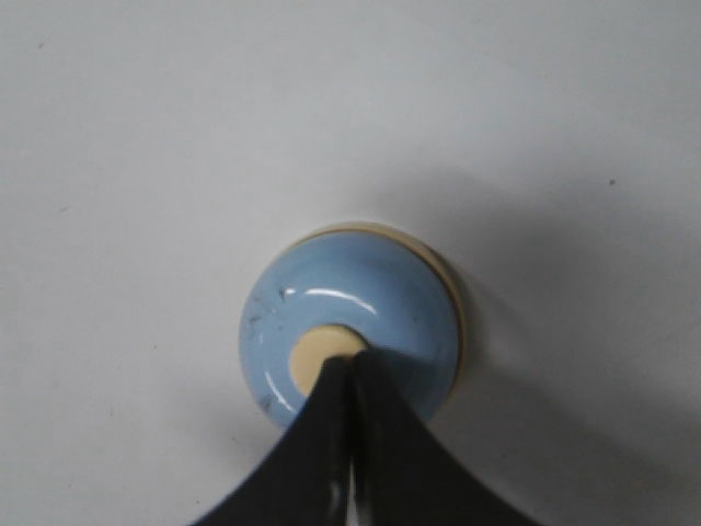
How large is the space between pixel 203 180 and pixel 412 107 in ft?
0.221

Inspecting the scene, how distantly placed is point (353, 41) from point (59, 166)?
10.1 cm

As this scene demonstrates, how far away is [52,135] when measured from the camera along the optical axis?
0.571ft

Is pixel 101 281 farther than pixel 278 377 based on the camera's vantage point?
Yes

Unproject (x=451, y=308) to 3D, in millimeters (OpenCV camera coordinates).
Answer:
(27, 15, 141)

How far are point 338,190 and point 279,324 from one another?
0.168 ft

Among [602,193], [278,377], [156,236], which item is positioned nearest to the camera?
[278,377]

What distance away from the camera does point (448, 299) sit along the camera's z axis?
0.142 metres

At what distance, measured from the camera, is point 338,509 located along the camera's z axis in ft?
0.212

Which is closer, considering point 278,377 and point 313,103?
point 278,377

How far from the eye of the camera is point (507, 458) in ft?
0.529

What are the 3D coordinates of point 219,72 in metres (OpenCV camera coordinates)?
(-0.039, -0.054, 0.164)

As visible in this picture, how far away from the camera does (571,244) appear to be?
153 millimetres

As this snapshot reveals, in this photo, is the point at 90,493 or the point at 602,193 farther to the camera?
the point at 90,493

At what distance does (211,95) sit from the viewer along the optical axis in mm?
165

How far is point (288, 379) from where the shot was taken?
0.127 m

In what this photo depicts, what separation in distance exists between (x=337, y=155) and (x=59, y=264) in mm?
98

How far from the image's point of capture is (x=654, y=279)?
0.494 feet

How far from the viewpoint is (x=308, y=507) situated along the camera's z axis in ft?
0.209

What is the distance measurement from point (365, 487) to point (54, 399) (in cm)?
13.9

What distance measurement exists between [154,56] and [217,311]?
8.1 cm

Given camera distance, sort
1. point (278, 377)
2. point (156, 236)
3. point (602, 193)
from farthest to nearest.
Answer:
point (156, 236) > point (602, 193) > point (278, 377)

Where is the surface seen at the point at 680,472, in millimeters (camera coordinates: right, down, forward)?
(95, 63, 154)
